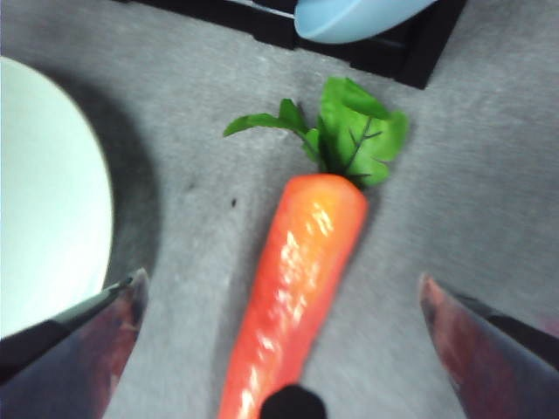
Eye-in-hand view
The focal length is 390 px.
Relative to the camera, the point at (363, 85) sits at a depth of 21 centimeters.
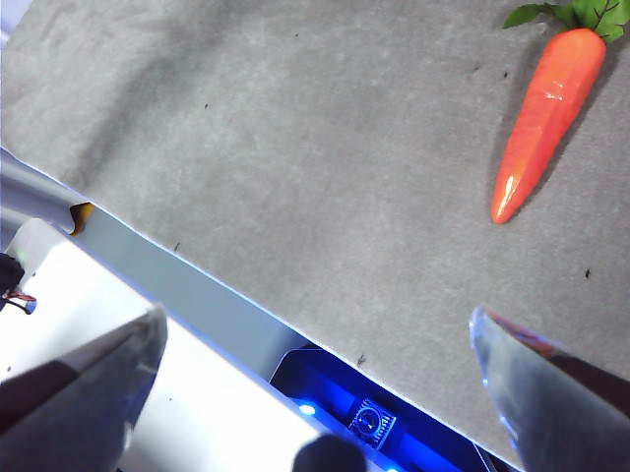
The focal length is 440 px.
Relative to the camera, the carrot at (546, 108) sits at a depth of 30 centimeters.
